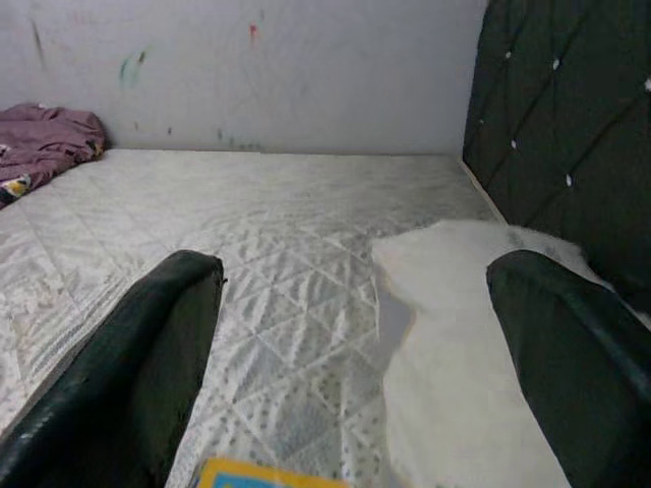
How far off is the point at (289, 316) from whoever took this picture?
Answer:
66.0 cm.
From the camera, how far is the white wall at (254, 71)?
Answer:
132.6 cm.
Is the camera closer to the point at (533, 390) than to the point at (50, 64)? (yes/no)
Answer:
Yes.
